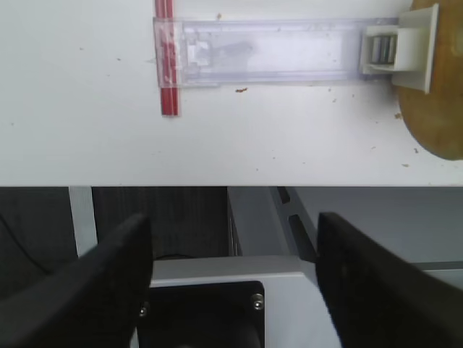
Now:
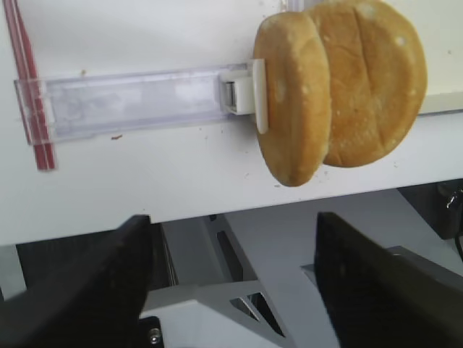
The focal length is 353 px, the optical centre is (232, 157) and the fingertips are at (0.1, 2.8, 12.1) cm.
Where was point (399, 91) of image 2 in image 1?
out of view
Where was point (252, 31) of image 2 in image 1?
out of view
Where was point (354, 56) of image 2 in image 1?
out of view
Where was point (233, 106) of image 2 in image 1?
[380, 63]
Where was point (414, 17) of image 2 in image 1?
out of view
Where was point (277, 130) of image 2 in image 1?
[446, 91]
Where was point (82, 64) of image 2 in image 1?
[218, 7]
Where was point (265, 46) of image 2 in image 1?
out of view
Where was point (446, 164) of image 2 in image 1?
out of view
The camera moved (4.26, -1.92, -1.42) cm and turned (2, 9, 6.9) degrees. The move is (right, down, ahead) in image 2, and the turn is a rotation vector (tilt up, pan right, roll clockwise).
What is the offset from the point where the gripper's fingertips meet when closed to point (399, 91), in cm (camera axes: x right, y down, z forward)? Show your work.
In image 1: out of view, so can't triangulate
Depth: about 16.8 cm
Right of the camera = (x - centre x) * depth / focal length = (399 - 232) * 16.8 / 353 = 7.9 cm
Down from the camera = (y - centre y) * depth / focal length = (91 - 157) * 16.8 / 353 = -3.1 cm
Offset = (right, down, depth) - fingertips = (7.9, -3.1, 16.8) - (0.1, 2.8, 12.1) = (7.8, -5.9, 4.7) cm
Is that point where the fingertips would close? no
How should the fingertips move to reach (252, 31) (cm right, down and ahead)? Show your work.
In image 1: out of view, so can't triangulate
Depth: about 23.2 cm
Right of the camera = (x - centre x) * depth / focal length = (252 - 232) * 23.2 / 353 = 1.3 cm
Down from the camera = (y - centre y) * depth / focal length = (31 - 157) * 23.2 / 353 = -8.3 cm
Offset = (right, down, depth) - fingertips = (1.3, -8.3, 23.2) - (0.1, 2.8, 12.1) = (1.2, -11.1, 11.1) cm
Is that point where the fingertips would close? no
